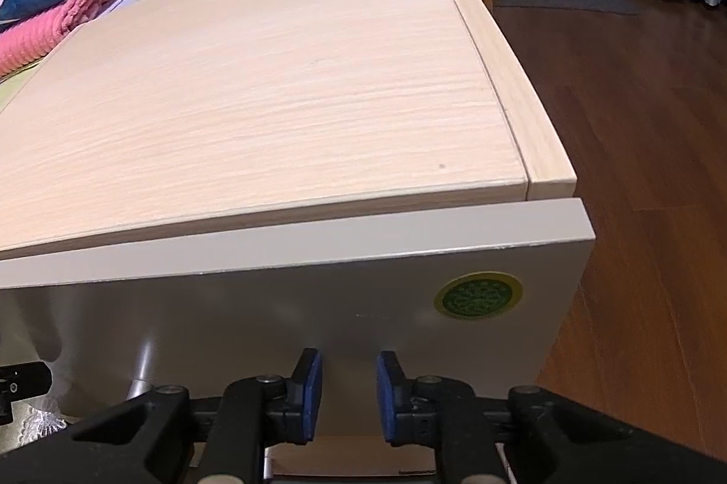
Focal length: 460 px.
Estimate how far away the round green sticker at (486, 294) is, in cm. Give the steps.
Actual size ≈ 2.3 cm
Edges: (434, 301), (522, 290)
Size in the image = √((522 - 434)² + (301 - 290)²) = 89 px
Distance from the camera = focal length × actual size / size in the image = 460 × 2.3 / 89 = 11.9 cm
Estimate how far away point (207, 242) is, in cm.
11.9
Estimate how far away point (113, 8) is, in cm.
70.3
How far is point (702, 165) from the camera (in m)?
0.740
